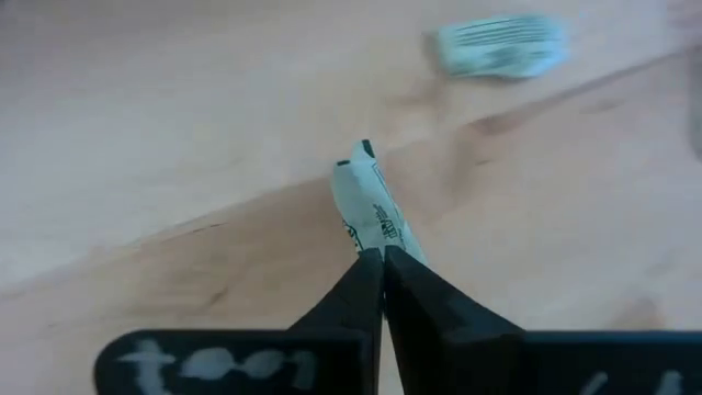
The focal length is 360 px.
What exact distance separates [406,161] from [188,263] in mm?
88

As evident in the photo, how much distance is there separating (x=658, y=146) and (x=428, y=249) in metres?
0.124

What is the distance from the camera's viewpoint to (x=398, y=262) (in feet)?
0.299

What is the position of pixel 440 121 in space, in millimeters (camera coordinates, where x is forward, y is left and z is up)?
(143, -35, 32)

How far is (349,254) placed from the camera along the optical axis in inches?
5.26

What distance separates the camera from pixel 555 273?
15.1 cm

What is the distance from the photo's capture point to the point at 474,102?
146mm

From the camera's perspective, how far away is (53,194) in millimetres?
115

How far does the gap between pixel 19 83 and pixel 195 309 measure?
9.3 centimetres

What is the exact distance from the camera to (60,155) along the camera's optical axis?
116 mm

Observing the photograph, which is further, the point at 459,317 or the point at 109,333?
the point at 109,333

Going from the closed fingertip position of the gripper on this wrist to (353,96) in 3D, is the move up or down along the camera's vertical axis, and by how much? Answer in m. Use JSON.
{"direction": "up", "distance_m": 0.059}

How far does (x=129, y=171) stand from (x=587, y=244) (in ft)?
0.604

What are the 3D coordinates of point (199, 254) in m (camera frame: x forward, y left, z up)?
(0.123, 0.054, -0.018)

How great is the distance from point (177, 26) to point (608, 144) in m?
0.184

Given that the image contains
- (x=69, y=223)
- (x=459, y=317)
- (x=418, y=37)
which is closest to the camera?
(x=459, y=317)

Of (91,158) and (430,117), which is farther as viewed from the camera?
(430,117)

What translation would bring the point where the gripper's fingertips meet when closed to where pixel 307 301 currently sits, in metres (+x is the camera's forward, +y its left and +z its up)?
(0.021, 0.027, -0.017)

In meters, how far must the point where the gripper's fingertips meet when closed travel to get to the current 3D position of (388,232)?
0.012

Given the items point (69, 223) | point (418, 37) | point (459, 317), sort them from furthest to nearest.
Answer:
point (418, 37)
point (69, 223)
point (459, 317)

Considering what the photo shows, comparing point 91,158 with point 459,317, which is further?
point 91,158

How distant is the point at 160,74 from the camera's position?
12.3 cm

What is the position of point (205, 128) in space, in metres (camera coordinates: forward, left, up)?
(0.125, 0.052, 0.026)

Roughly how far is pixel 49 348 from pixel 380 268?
0.367 ft

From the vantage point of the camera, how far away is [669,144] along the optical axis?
0.542 feet

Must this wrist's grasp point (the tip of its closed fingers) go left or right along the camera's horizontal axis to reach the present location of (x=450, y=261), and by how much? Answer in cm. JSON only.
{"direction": "right", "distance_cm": 2.8}

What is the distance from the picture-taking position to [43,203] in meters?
0.115
